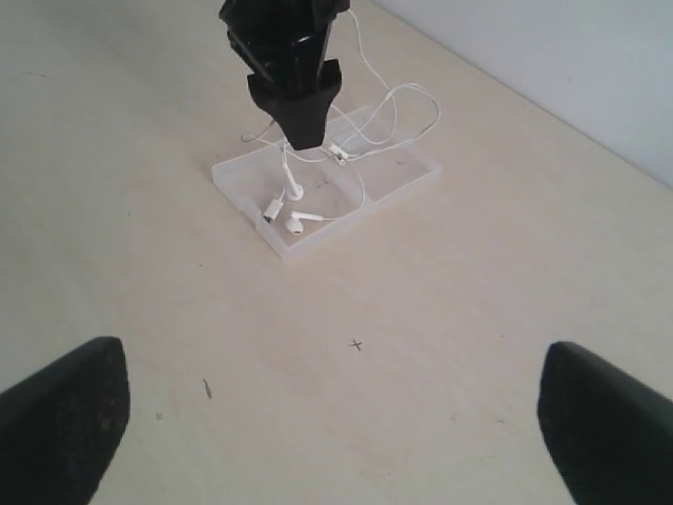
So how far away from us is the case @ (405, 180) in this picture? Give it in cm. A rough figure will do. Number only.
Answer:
52
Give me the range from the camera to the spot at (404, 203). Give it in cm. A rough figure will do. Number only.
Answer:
50
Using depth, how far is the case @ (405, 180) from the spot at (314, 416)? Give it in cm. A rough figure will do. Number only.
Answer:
26
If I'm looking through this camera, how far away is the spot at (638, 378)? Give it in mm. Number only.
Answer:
401
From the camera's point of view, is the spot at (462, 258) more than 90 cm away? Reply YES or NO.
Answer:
NO
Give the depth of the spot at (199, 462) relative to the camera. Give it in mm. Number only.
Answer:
321
